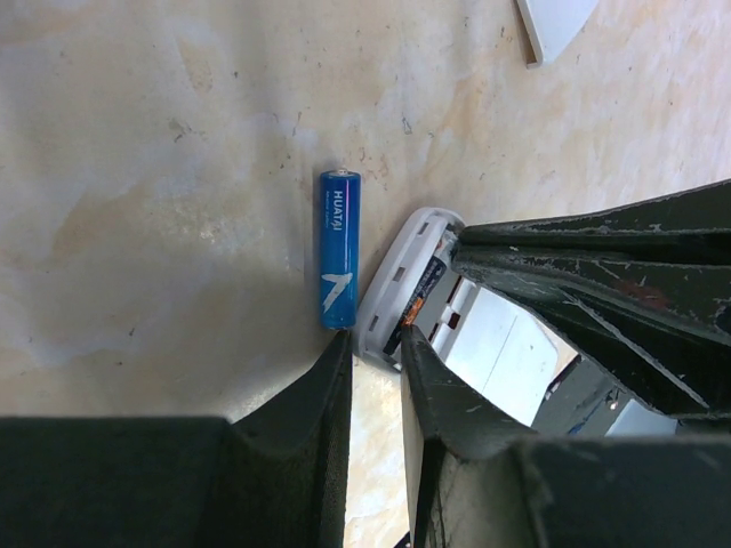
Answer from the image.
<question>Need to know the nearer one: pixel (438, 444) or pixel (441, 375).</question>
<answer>pixel (438, 444)</answer>
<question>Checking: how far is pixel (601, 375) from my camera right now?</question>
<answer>about 35.6 centimetres</answer>
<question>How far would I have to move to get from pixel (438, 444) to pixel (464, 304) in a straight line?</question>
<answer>about 10.9 centimetres</answer>
